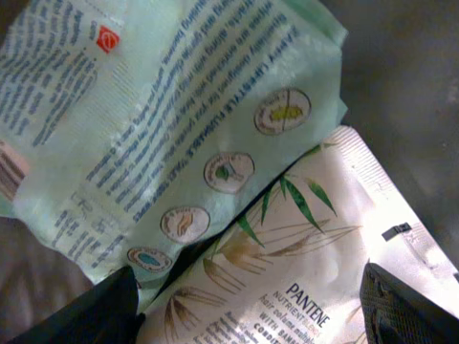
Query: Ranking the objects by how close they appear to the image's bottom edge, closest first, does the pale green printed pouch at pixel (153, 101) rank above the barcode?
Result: no
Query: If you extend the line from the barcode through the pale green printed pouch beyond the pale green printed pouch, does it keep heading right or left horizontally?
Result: right
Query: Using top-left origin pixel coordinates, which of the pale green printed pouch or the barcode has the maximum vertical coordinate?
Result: the barcode
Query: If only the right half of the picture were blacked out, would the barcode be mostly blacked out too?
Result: no
